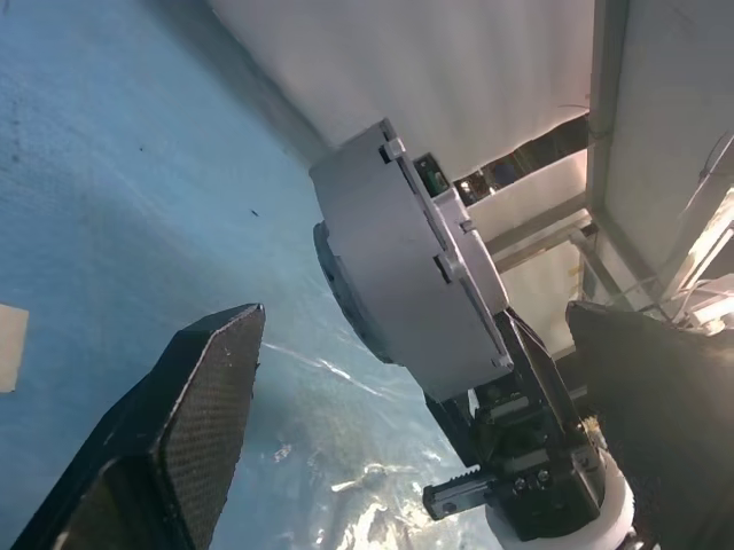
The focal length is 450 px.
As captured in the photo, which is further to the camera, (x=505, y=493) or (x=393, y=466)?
(x=393, y=466)

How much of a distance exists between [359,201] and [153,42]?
289 mm

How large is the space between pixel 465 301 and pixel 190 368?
68 mm

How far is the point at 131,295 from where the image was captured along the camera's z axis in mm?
175

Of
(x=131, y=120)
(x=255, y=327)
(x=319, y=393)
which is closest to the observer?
(x=255, y=327)

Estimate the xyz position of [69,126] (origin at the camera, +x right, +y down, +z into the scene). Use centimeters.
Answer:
(-12.9, -6.5, 19.3)

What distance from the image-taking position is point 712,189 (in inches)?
22.74

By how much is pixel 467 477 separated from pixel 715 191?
60.0 cm

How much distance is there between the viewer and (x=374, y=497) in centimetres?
27.1

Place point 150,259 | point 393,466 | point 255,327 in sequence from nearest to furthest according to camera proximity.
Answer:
point 255,327 < point 150,259 < point 393,466

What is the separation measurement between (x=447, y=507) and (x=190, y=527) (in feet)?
0.501

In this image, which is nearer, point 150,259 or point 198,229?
point 150,259

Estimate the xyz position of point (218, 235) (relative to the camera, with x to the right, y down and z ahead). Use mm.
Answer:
(-86, -24, 262)

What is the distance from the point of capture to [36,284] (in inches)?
5.53

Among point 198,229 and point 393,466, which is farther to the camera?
point 393,466

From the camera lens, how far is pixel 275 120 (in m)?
0.541

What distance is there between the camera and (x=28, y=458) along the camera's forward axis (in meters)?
0.113

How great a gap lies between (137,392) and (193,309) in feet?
0.474

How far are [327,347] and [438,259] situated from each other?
22.6cm

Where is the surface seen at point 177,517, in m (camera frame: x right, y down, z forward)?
(-0.027, 0.034, 0.063)

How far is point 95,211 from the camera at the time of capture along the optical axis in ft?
0.594

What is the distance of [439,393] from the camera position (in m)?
0.133

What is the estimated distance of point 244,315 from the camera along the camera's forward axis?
95mm
